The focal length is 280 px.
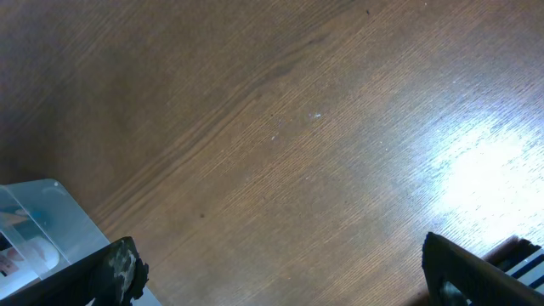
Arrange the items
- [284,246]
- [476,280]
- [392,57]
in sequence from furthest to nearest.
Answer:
[284,246], [392,57], [476,280]

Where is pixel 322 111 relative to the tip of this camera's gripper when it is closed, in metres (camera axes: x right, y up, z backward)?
(0.060, 0.081, -0.219)

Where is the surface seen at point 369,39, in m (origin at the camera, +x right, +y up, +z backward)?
(0.110, 0.124, -0.303)

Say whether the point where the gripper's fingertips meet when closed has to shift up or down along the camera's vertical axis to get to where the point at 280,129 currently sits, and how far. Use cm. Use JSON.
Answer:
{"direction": "up", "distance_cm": 6.1}

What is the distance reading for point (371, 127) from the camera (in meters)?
0.311

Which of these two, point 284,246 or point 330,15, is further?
point 284,246

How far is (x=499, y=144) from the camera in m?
0.302

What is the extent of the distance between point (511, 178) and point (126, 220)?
1.497ft

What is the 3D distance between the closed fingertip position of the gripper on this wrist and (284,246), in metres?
0.251

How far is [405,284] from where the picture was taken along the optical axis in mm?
325

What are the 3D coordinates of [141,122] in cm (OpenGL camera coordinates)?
(-15.5, 3.5, -33.3)

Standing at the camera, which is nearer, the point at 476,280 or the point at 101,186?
the point at 476,280

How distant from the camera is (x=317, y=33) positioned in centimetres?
30.7

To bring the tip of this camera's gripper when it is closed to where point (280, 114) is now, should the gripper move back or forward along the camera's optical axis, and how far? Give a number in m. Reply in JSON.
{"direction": "forward", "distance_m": 0.223}

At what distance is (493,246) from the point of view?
31.3 centimetres

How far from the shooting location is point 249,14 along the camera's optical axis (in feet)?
1.022

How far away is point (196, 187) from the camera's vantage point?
1.097 feet

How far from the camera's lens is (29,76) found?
34.1 centimetres

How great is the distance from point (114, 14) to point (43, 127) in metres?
0.167

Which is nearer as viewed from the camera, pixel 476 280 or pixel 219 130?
pixel 476 280

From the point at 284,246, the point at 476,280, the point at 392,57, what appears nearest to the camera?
the point at 476,280

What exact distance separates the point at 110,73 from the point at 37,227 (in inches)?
7.59

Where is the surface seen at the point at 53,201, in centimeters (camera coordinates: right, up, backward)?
(-26.0, -5.9, -32.8)

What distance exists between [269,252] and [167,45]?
0.276 meters

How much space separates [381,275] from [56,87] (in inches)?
18.04

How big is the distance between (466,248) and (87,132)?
475mm

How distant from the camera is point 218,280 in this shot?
343 mm
